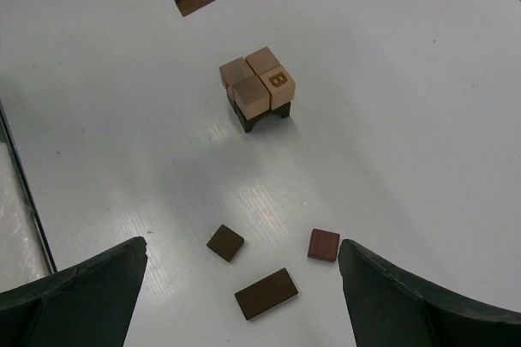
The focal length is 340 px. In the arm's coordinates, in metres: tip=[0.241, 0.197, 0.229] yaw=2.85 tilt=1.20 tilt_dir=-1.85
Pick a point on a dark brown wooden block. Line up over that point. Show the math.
Dark brown wooden block: pixel (274, 289)
Going straight down, the gripper lands at: (257, 287)
Offset right in the picture ≈ 0.017 m
Offset up in the picture ≈ -0.001 m
Picture right, in the arm's axes = (cos(yaw), sin(yaw)) = (cos(2.85), sin(2.85)) = (-0.958, 0.287)
Picture up, in the arm's axes = (-sin(yaw), cos(yaw)) = (-0.287, -0.958)
Move = offset right × picture right + offset up × picture up = 0.017 × (-0.958, 0.287) + (-0.001) × (-0.287, -0.958) = (-0.016, 0.006) m
New position = tip + move = (0.241, 0.197) + (-0.016, 0.006) = (0.225, 0.203) m
Length of the move = √((-0.016)² + 0.006²) = 0.017 m
Lined up before moving (within 0.02 m)? 0.017 < 0.02, so yes
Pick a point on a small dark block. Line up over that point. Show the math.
Small dark block: pixel (324, 242)
Going straight down, the gripper lands at: (257, 287)
Offset right in the picture ≈ 0.070 m
Offset up in the picture ≈ 0.047 m
Picture right, in the arm's axes = (cos(yaw), sin(yaw)) = (cos(2.85), sin(2.85)) = (-0.958, 0.287)
Picture up, in the arm's axes = (-sin(yaw), cos(yaw)) = (-0.287, -0.958)
Move = offset right × picture right + offset up × picture up = 0.070 × (-0.958, 0.287) + 0.047 × (-0.287, -0.958) = (-0.081, -0.025) m
New position = tip + move = (0.241, 0.197) + (-0.081, -0.025) = (0.160, 0.172) m
Length of the move = √((-0.081)² + (-0.025)²) = 0.085 m
Lined up before moving (within 0.02 m)? 0.085 ≥ 0.02, so no
